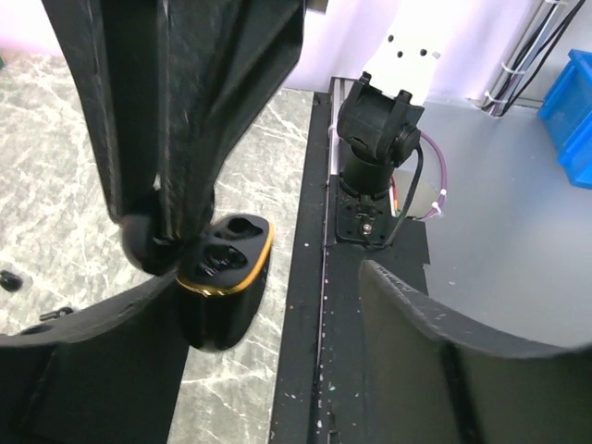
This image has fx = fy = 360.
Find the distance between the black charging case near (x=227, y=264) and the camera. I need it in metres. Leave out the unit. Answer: 0.107
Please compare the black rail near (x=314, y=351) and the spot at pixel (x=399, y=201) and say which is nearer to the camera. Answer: black rail near (x=314, y=351)
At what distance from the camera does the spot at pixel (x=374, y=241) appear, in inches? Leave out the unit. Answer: 16.8
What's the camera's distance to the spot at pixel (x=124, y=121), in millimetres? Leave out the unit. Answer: 94
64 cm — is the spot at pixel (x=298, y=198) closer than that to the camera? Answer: yes
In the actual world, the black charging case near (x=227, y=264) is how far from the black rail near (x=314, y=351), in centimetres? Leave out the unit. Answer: 27.4
